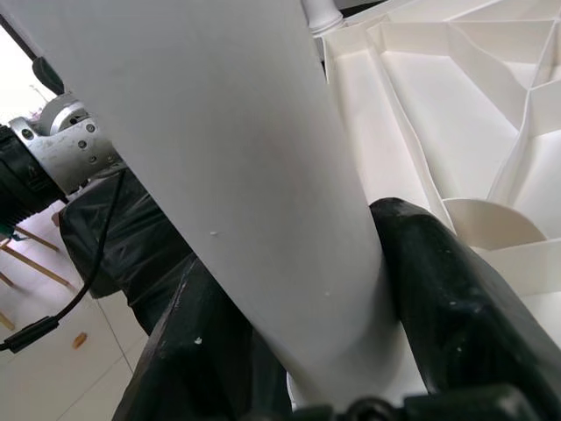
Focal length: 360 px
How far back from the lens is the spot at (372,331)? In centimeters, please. 7 centimeters.
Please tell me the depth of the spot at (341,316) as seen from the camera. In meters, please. 0.07 meters.
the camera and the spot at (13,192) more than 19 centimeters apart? Yes.
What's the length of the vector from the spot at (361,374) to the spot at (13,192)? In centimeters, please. 27 centimeters.
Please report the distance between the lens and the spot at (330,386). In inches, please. 3 inches.
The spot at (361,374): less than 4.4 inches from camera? Yes.
